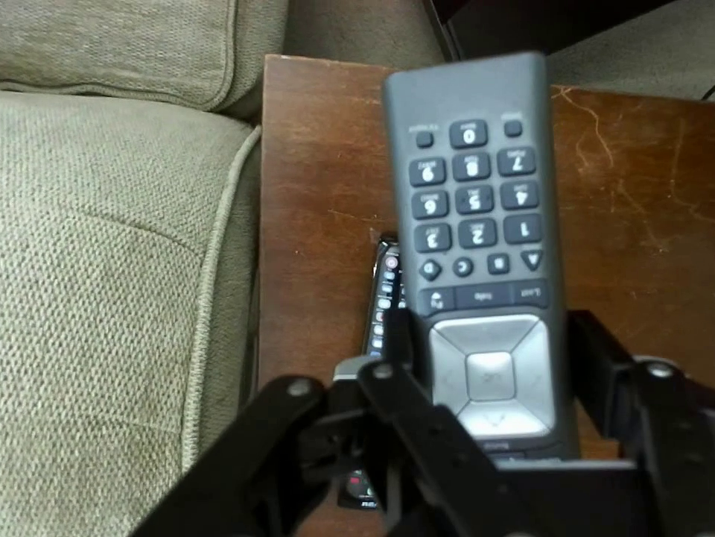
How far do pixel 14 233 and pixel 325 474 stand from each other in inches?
9.26

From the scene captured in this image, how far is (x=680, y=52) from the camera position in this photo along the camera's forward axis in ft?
3.360

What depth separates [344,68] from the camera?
1.247 ft

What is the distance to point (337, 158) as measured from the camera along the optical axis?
1.279 feet

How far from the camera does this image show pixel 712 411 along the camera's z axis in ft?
0.363

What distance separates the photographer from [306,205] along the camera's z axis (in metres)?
0.393

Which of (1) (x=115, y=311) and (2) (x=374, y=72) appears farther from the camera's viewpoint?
(2) (x=374, y=72)

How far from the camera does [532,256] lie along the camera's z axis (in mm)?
154

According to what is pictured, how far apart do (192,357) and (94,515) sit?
0.288 ft

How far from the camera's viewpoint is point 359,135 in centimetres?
38.9

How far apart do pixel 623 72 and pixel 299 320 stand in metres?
0.927

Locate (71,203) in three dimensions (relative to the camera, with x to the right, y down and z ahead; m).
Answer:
(-0.149, -0.034, 0.297)

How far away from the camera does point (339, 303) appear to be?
40.8 centimetres

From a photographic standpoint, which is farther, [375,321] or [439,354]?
[375,321]

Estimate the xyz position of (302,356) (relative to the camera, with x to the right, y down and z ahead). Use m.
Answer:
(-0.041, 0.066, 0.411)

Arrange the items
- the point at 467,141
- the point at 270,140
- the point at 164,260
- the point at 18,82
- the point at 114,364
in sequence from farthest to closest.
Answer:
the point at 18,82, the point at 270,140, the point at 164,260, the point at 114,364, the point at 467,141

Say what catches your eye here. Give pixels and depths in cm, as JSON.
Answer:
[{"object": "side table", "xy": [328, 150], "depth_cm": 38.8}, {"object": "remote", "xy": [477, 187], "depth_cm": 15.6}]

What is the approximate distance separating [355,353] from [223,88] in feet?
0.894
